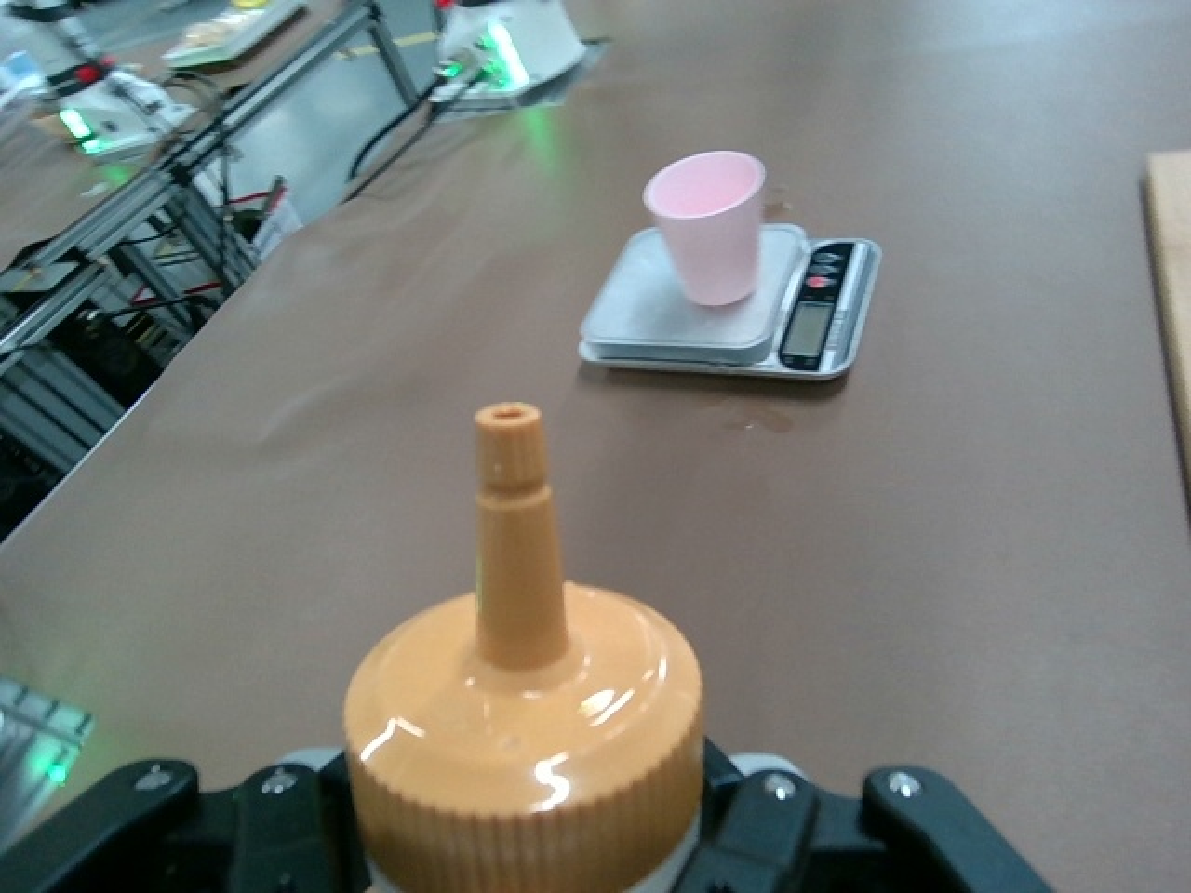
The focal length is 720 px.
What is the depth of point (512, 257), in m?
0.714
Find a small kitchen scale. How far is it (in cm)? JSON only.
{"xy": [801, 326], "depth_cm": 50.3}
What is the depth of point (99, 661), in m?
0.518
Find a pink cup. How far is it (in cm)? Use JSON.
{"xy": [704, 196], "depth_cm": 51.1}
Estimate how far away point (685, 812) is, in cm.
10.3
